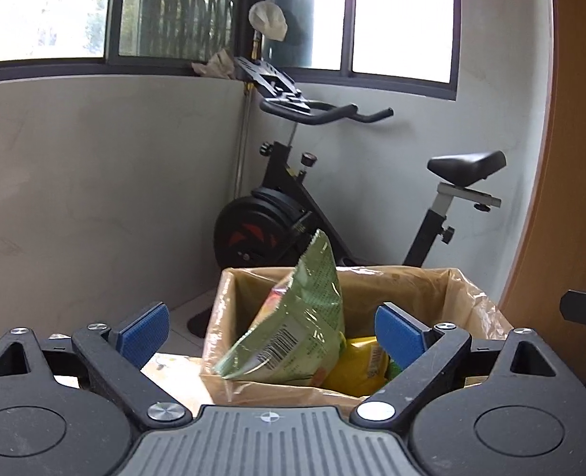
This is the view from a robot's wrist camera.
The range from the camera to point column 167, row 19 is 1.31 m.
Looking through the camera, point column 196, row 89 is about 1.30 m away.
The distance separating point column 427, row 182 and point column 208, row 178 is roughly 0.91 m.
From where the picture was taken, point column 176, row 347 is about 1.34 m away.
